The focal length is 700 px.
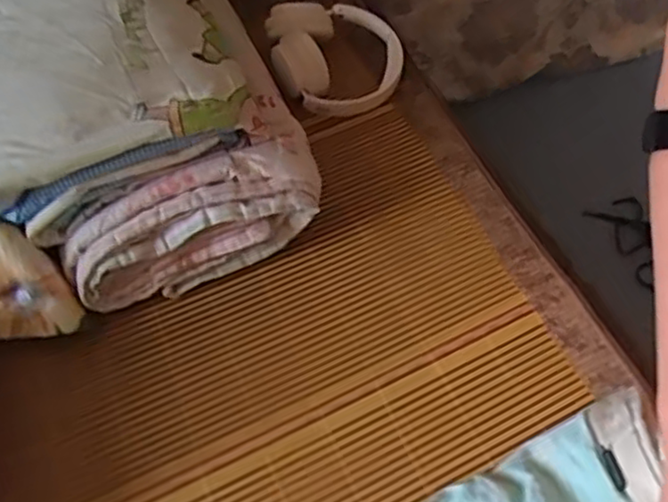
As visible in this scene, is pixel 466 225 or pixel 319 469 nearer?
pixel 319 469

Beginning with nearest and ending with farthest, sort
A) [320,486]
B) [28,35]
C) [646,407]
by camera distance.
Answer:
[646,407] → [320,486] → [28,35]

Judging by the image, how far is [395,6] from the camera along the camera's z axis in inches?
44.24

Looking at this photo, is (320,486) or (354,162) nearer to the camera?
(320,486)

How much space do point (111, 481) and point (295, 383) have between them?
0.583ft

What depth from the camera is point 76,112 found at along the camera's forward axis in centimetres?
71.0

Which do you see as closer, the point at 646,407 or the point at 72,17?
the point at 646,407

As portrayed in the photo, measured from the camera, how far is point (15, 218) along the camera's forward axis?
2.339ft

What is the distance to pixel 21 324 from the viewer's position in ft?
2.42

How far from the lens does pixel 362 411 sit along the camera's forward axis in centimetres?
67.5

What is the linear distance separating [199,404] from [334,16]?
0.53 metres

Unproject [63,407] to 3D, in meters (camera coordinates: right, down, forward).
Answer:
(-0.250, 0.145, 0.713)

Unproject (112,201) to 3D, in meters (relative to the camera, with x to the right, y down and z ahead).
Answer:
(-0.219, -0.052, 0.738)

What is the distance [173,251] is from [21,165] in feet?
0.52

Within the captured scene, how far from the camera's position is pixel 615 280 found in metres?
1.12

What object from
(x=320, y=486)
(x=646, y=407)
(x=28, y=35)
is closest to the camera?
(x=646, y=407)

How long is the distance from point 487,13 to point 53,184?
79.7cm

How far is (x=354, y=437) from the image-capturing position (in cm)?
66.9

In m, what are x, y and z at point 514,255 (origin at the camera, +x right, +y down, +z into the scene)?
(0.198, 0.005, 0.747)

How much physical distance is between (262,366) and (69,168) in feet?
0.86

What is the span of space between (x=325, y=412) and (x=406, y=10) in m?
0.72

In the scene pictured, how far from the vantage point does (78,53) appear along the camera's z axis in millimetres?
745

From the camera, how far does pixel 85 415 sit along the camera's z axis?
71.0 cm
